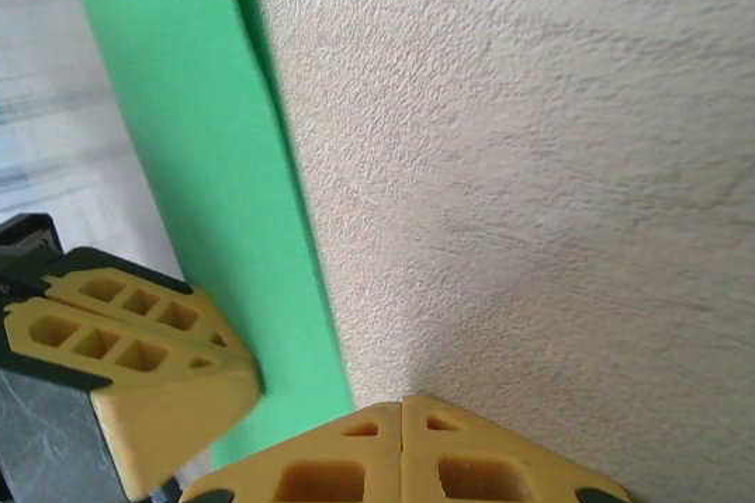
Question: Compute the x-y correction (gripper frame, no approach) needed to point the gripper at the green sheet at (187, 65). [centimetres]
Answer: left 4.9 cm / up 4.9 cm

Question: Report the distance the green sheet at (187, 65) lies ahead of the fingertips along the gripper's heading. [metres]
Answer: 0.055 m

